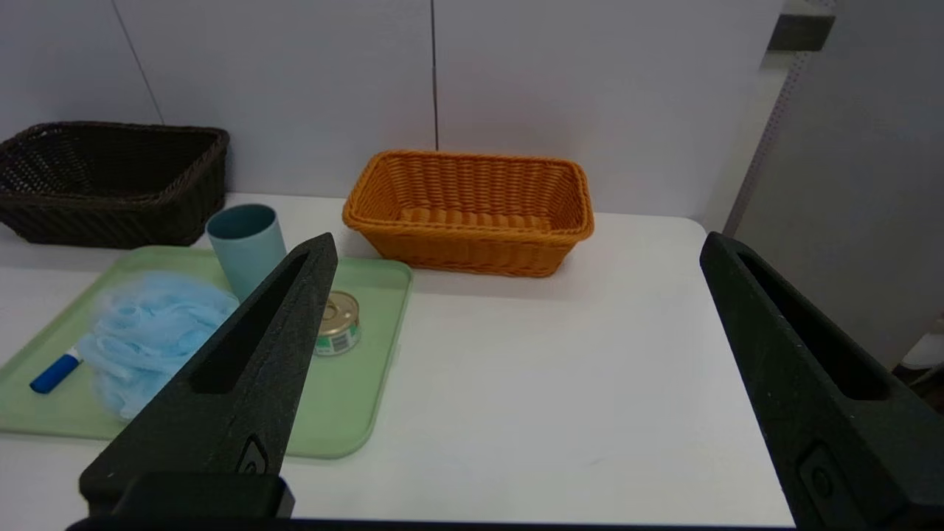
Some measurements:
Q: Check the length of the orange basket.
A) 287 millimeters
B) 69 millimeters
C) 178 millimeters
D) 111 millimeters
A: A)
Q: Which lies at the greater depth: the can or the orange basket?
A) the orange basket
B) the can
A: A)
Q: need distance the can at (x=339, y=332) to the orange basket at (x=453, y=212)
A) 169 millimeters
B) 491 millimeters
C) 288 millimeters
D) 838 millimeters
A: C)
